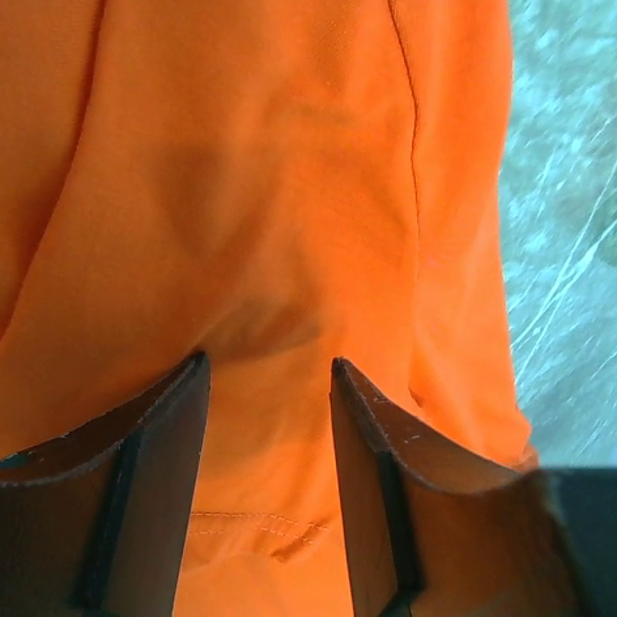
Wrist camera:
Compared with the jaws, the cloth at (127, 179) is off to the left.
Looking down the gripper's axis, the fingertips are behind the cloth at (127, 179) by 0.013 meters.
